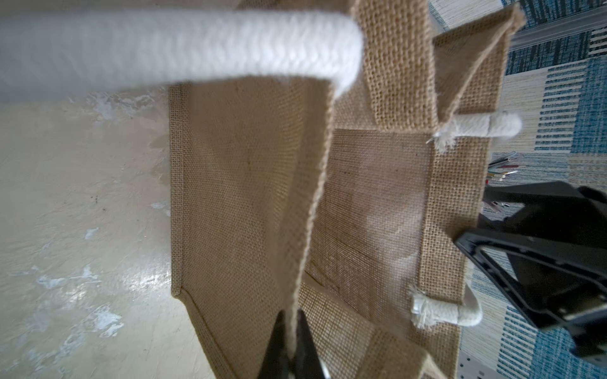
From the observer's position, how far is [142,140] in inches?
8.71

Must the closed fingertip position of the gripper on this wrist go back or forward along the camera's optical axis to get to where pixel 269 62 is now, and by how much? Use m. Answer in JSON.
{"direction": "back", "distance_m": 0.045}

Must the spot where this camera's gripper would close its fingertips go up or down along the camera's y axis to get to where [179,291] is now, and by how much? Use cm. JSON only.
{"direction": "down", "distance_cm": 6.0}

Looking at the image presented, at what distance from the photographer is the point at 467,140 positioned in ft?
0.488

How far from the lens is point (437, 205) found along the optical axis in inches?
6.41

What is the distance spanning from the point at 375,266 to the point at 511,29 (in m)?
0.177

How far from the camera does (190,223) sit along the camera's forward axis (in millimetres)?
221

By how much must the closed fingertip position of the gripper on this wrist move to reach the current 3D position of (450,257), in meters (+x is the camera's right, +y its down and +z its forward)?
(0.115, 0.000, 0.064)

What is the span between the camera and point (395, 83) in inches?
3.17

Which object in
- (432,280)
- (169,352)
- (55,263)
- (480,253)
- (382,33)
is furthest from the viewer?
(169,352)

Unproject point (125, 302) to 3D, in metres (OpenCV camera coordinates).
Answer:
(-0.192, 0.122, 0.236)

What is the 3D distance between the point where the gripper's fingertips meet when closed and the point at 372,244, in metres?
0.124

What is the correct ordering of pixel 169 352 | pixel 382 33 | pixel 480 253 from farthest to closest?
pixel 169 352 > pixel 480 253 > pixel 382 33

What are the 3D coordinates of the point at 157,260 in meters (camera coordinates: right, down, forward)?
(-0.164, 0.082, 0.249)

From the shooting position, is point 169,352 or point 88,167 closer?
point 88,167

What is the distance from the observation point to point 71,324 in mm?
212

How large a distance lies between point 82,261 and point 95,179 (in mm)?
78

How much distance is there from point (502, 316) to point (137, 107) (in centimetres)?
98.8

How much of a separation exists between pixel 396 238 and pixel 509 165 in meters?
0.714

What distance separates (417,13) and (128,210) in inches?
10.97

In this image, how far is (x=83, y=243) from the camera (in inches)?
8.10

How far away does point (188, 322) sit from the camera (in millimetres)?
281

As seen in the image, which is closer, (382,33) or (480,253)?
(382,33)

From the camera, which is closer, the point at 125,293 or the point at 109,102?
the point at 109,102

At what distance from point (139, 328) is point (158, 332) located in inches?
0.84

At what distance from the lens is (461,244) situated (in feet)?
0.493

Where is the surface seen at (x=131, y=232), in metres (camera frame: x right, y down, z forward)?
(-0.180, 0.047, 0.229)
